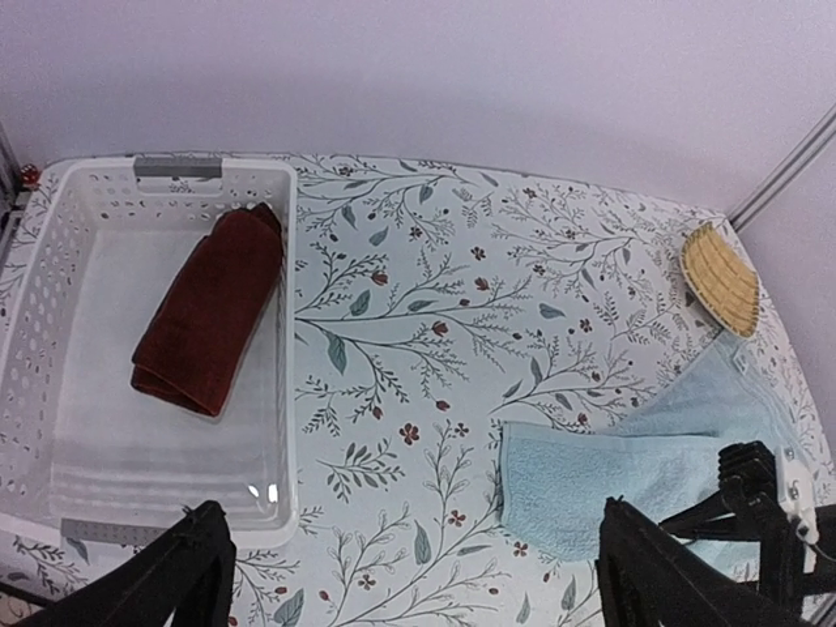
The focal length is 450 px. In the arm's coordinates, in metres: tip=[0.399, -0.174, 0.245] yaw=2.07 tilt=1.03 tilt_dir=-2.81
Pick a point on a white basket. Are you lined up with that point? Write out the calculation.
White basket: pixel (94, 450)
Going straight down, the gripper lands at: (325, 547)
Error right in the picture ≈ -0.188 m
Error up in the picture ≈ 0.046 m
Picture right, in the arm's axes = (cos(yaw), sin(yaw)) = (cos(2.07), sin(2.07)) = (-0.479, 0.878)
Picture up, in the arm's axes = (-sin(yaw), cos(yaw)) = (-0.878, -0.479)
Move = error right × picture right + error up × picture up = -0.188 × (-0.479, 0.878) + 0.046 × (-0.878, -0.479) = (0.050, -0.187) m
Goal = tip + move = (0.399, -0.174) + (0.050, -0.187) = (0.449, -0.361) m
Length of the move = √(0.050² + (-0.187)²) = 0.194 m
Lined up (within 0.02 m)? 0.194 ≥ 0.02, so no
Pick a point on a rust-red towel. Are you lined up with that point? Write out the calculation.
Rust-red towel: pixel (187, 355)
Going straight down, the gripper lands at: (325, 547)
Error right in the picture ≈ -0.111 m
Error up in the picture ≈ 0.115 m
Picture right, in the arm's axes = (cos(yaw), sin(yaw)) = (cos(2.07), sin(2.07)) = (-0.479, 0.878)
Picture up, in the arm's axes = (-sin(yaw), cos(yaw)) = (-0.878, -0.479)
Move = error right × picture right + error up × picture up = -0.111 × (-0.479, 0.878) + 0.115 × (-0.878, -0.479) = (-0.048, -0.153) m
Goal = tip + move = (0.399, -0.174) + (-0.048, -0.153) = (0.351, -0.327) m
Length of the move = √((-0.048)² + (-0.153)²) = 0.160 m
Lined up (within 0.02 m)? 0.160 ≥ 0.02, so no
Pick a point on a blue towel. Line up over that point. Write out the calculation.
Blue towel: pixel (655, 460)
Going straight down, the gripper lands at: (325, 547)
Error right in the picture ≈ 0.324 m
Error up in the picture ≈ 0.073 m
Picture right, in the arm's axes = (cos(yaw), sin(yaw)) = (cos(2.07), sin(2.07)) = (-0.479, 0.878)
Picture up, in the arm's axes = (-sin(yaw), cos(yaw)) = (-0.878, -0.479)
Move = error right × picture right + error up × picture up = 0.324 × (-0.479, 0.878) + 0.073 × (-0.878, -0.479) = (-0.219, 0.250) m
Goal = tip + move = (0.399, -0.174) + (-0.219, 0.250) = (0.180, 0.076) m
Length of the move = √((-0.219)² + 0.250²) = 0.332 m
Lined up to begin with (within 0.02 m)? 0.332 ≥ 0.02, so no
